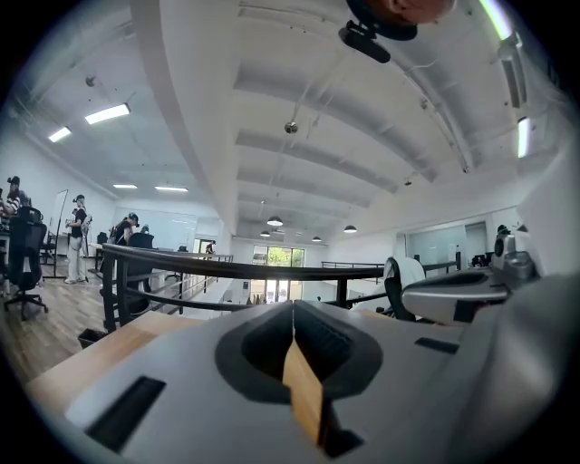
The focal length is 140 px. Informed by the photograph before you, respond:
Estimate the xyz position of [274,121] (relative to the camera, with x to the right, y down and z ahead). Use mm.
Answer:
(-340, -2303, 2381)

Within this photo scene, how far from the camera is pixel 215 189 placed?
2363 millimetres

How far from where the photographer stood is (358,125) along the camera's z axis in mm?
2093

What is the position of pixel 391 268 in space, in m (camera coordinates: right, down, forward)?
(0.696, 0.251, 0.797)

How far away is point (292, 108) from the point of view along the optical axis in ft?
6.673

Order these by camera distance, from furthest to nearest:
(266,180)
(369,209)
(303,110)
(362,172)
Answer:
(369,209)
(266,180)
(362,172)
(303,110)

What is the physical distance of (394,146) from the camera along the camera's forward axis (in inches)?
94.47

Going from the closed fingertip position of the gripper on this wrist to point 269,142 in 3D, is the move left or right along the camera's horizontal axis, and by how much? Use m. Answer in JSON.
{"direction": "left", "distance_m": 0.521}

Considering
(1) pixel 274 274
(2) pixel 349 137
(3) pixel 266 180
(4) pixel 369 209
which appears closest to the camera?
(1) pixel 274 274

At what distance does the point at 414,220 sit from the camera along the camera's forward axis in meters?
3.782

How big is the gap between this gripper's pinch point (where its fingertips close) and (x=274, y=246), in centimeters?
584.7

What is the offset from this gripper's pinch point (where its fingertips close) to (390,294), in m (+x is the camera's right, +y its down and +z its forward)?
(0.601, 0.326, 0.575)

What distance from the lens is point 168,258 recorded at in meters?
0.558

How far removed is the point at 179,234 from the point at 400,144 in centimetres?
680.9

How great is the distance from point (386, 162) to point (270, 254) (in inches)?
205.93

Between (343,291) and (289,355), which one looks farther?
(343,291)

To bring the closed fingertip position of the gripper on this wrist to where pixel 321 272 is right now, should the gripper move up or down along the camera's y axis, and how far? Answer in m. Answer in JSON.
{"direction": "down", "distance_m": 0.193}

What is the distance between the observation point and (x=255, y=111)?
6.904 ft

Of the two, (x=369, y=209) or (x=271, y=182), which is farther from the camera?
(x=369, y=209)

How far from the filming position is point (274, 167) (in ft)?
12.527

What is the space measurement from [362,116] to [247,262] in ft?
19.446

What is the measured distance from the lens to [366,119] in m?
2.008

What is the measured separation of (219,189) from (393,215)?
5.642 metres

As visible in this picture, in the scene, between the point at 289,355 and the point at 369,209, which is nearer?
the point at 289,355

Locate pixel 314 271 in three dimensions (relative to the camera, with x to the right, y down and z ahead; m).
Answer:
(0.141, 0.236, 0.797)

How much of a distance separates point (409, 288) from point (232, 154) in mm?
3764

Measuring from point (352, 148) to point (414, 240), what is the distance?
4715mm
